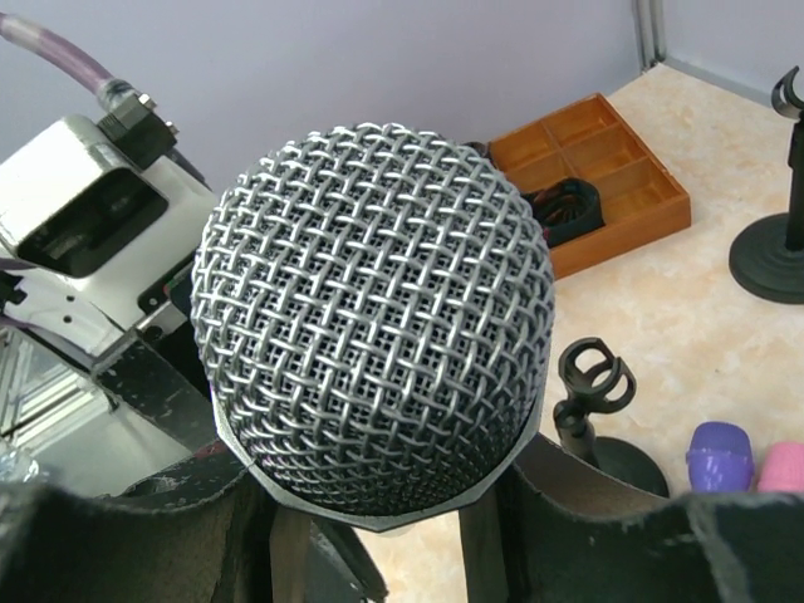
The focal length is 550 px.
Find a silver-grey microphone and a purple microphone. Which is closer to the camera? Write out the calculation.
Silver-grey microphone: at (374, 279), depth ~ 7.0 cm
Purple microphone: at (719, 457), depth ~ 42.2 cm
Comparison: 7.0 < 42.2
Closer to the camera: silver-grey microphone
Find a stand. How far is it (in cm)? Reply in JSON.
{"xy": [797, 254], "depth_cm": 52.7}
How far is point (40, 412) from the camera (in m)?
0.90
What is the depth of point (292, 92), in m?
0.71
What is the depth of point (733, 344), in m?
0.52
